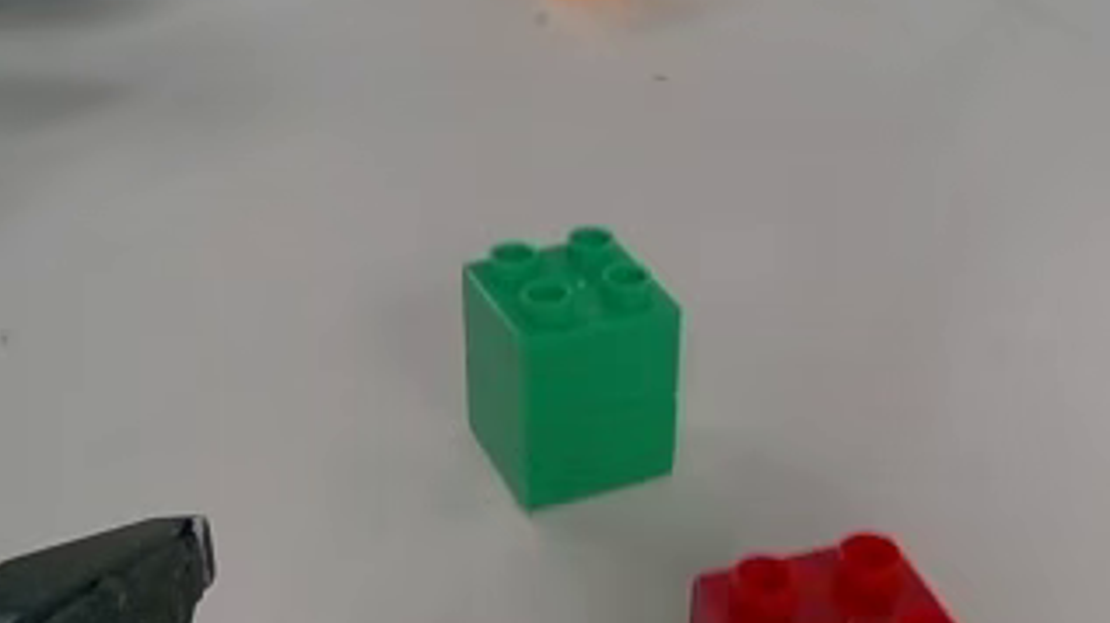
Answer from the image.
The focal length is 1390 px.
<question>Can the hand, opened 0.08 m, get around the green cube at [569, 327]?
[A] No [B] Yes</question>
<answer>[B]</answer>
